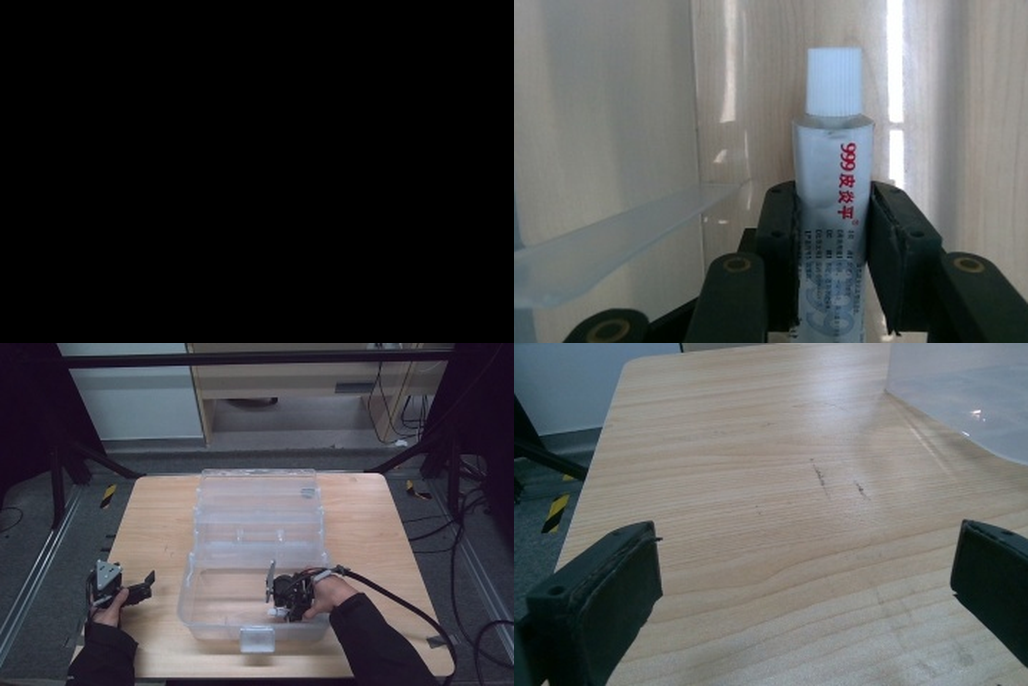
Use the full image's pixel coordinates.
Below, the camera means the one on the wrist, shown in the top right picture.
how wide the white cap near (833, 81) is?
around 1.4 centimetres
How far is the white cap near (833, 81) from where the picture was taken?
around 8.2 centimetres
